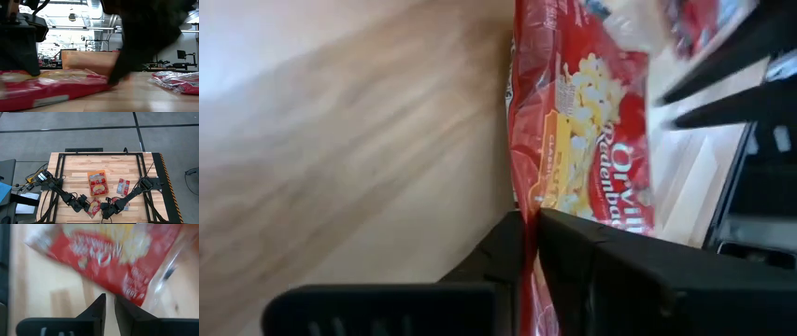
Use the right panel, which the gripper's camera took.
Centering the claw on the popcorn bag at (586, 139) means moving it one inch to the right and one inch up.
